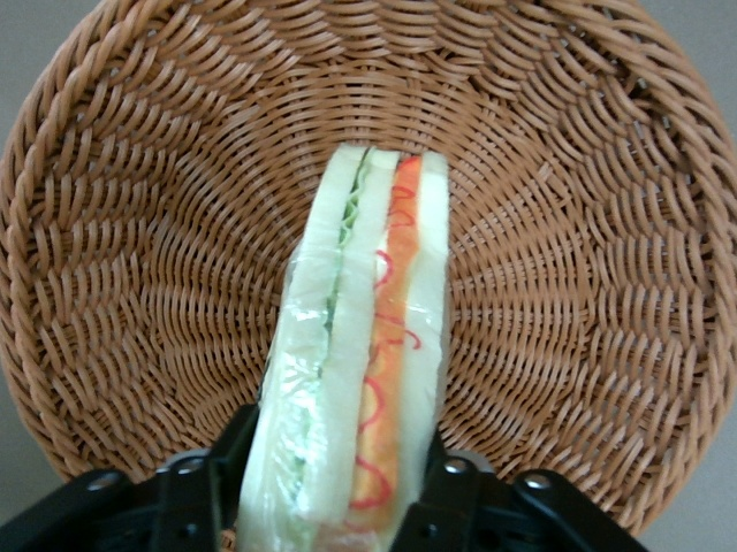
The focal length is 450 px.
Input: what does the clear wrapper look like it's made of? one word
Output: Plastic
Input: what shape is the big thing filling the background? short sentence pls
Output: It is round.
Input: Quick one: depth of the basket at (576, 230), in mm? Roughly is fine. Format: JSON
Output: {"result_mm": 205}
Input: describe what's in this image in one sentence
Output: A black gripper holds a wrapped sandwich with green and orange fillings over a round brown woven basket on a grey surface.
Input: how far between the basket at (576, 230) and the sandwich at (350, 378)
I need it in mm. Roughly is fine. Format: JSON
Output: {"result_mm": 135}
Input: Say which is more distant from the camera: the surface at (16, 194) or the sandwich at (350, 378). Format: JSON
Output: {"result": "surface at (16, 194)"}
